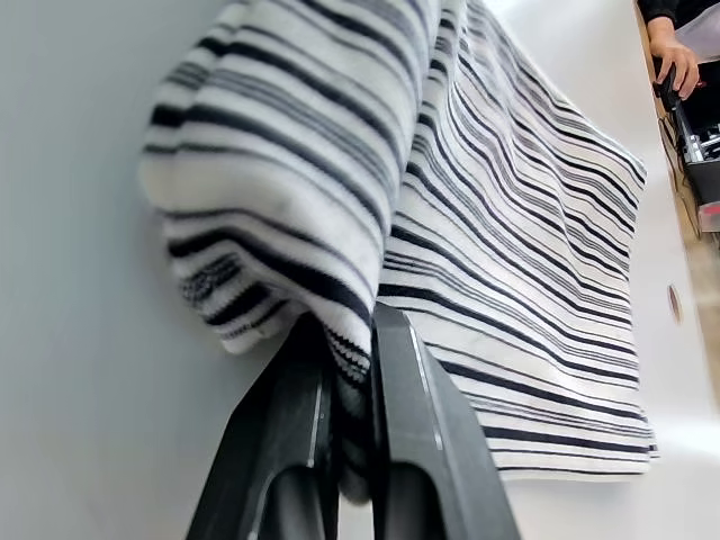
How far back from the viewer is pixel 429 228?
0.365ft

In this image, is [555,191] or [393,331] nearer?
[393,331]

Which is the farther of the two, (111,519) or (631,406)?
(631,406)

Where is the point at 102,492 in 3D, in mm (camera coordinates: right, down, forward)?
(-54, 43, 73)

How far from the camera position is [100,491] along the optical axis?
7.3 cm

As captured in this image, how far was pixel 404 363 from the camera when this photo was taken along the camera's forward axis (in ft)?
0.200

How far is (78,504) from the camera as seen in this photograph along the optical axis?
7.0 centimetres

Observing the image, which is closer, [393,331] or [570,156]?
[393,331]

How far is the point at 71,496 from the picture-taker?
7.0 cm

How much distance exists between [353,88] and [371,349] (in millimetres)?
54

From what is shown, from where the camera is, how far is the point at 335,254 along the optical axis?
0.062 metres

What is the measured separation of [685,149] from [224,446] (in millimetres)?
967

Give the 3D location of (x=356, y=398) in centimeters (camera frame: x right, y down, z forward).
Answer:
(0.0, 2.0, 6.3)

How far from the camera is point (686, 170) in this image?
0.659 m

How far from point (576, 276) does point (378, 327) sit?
180 millimetres

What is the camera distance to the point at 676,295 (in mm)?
380

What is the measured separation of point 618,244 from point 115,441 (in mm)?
286

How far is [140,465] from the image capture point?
0.252 feet

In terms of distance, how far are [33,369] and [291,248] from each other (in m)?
0.061

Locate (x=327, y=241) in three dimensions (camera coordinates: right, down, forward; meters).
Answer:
(-0.005, -0.009, 0.061)

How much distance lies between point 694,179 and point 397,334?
0.936 m
